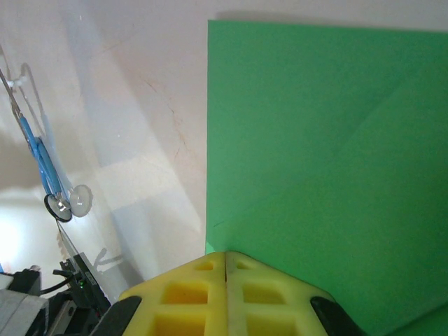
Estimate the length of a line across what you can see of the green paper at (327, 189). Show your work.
Actual span: about 5.8 cm
Endpoints: (327, 290), (329, 27)
Span in the image = sqrt((329 - 327)^2 + (290 - 27)^2) = 263 px
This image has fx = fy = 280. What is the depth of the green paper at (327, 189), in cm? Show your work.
Distance = focal length * actual span / span in the image = 280 * 5.8 / 263 = 6.2 cm
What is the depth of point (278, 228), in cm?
7.3
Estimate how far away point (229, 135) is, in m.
0.077
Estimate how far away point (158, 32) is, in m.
0.091
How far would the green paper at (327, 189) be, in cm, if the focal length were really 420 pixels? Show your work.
Distance = focal length * actual span / span in the image = 420 * 5.8 / 263 = 9.3 cm
